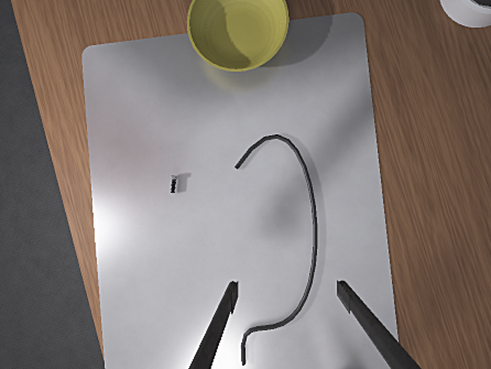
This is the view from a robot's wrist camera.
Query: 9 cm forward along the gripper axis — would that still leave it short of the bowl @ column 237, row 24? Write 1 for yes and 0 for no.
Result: 1
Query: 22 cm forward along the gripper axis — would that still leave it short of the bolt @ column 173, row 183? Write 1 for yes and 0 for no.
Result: 0
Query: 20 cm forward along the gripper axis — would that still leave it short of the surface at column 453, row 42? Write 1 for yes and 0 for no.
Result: 0
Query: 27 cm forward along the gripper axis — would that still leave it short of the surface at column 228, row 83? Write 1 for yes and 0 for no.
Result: 0
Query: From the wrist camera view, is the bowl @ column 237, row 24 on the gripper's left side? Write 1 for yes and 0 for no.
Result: 1
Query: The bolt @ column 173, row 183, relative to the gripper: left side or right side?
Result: Left.
